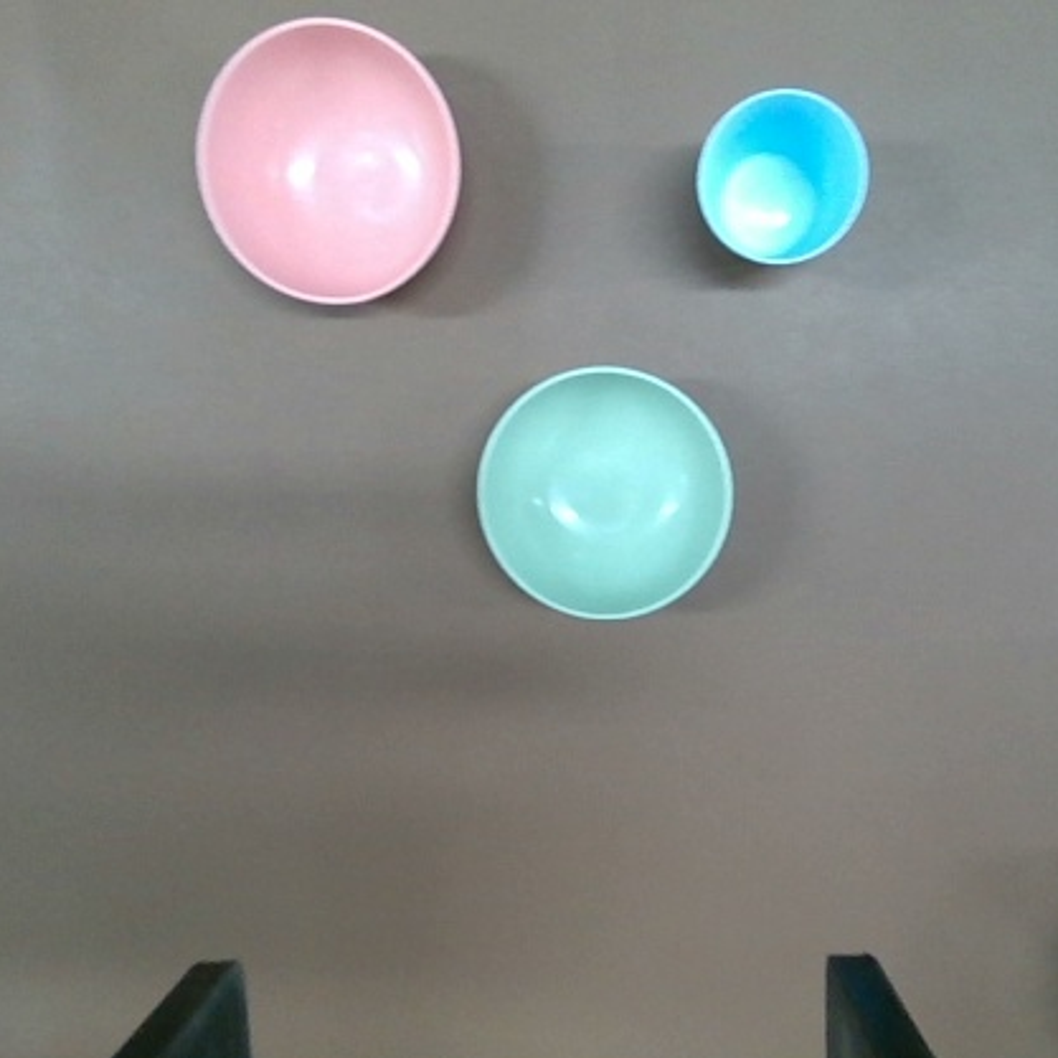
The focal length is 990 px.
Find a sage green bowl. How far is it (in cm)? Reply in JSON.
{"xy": [605, 493], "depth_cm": 56.8}
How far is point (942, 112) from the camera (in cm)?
51.1
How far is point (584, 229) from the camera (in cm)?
54.2
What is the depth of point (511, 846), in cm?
64.1
